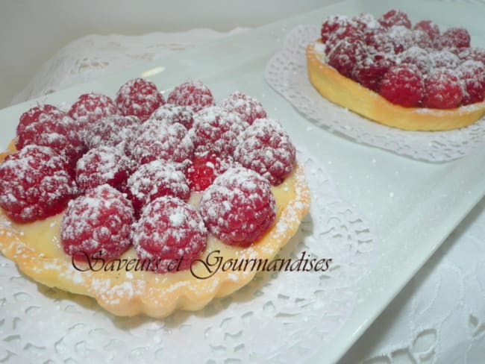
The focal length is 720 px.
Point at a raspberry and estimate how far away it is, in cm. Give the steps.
Pixel: (239, 206)
Edges: (233, 245), (244, 168)
Size in the image = √((244 - 233)² + (245 - 168)²) = 78 px
Real size ≈ 2.1 cm
Depth = focal length × real size / size in the image = 720 × 2.1 / 78 = 19.4 cm
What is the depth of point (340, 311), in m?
0.194
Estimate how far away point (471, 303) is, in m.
0.206
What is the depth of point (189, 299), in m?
0.190
